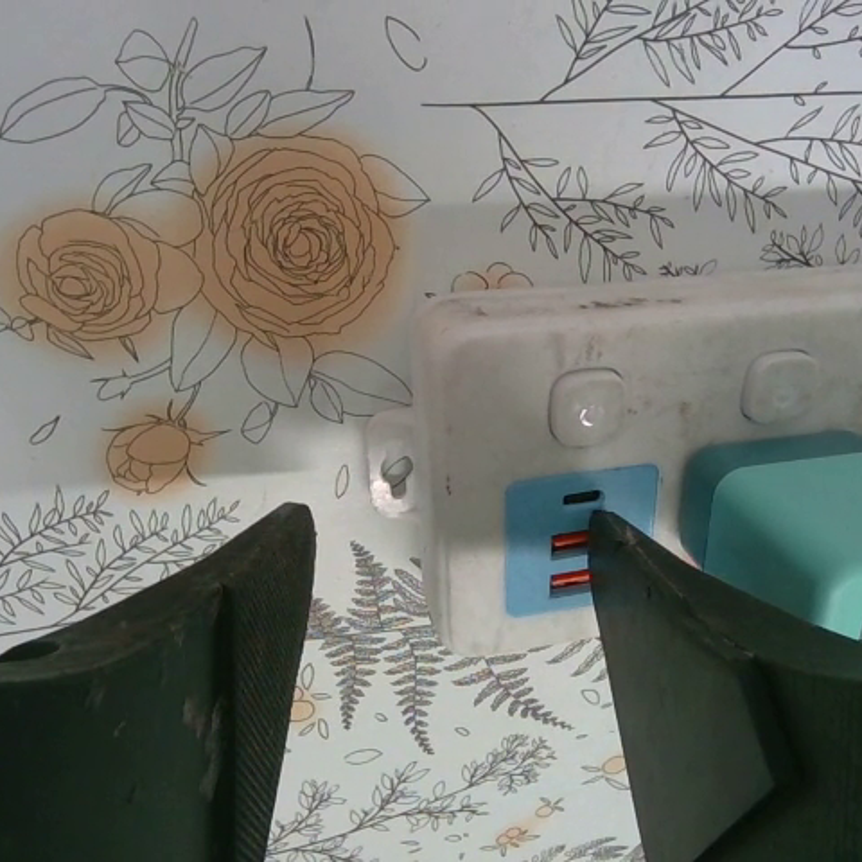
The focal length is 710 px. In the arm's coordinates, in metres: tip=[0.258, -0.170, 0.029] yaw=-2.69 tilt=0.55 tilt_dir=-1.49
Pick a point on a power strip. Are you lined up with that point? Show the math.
Power strip: at (719, 343)
Where the gripper would land: (448, 521)
Error right in the image: about 0.054 m
Error up in the image: about 0.037 m
Image right, in the arm's axes = (cos(yaw), sin(yaw)) = (cos(-2.69), sin(-2.69)) = (-0.900, -0.436)
Image up, in the arm's axes = (-sin(yaw), cos(yaw)) = (0.436, -0.900)
Move = error right * image right + error up * image up = 0.054 * (-0.900, -0.436) + 0.037 * (0.436, -0.900) = (-0.032, -0.057) m
Goal = tip + move = (0.258, -0.170) + (-0.032, -0.057) = (0.226, -0.227) m
Distance to move = sqrt((-0.032)^2 + (-0.057)^2) = 0.065 m
Lined up (within 0.02 m)? 0.065 >= 0.02, so no
